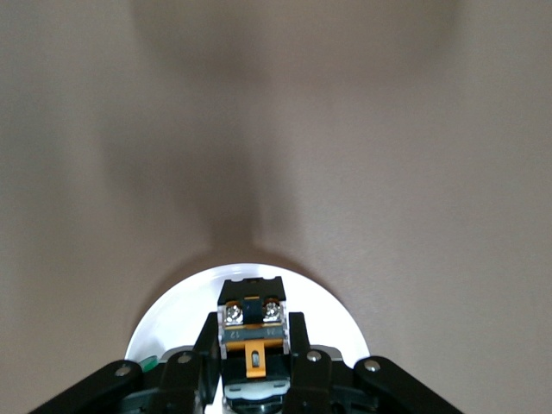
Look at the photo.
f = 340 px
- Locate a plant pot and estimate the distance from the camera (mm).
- I can't find the plant pot in this picture.
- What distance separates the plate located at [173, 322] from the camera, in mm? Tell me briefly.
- About 248 mm.
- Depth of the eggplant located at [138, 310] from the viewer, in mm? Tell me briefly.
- I don't see an eggplant.
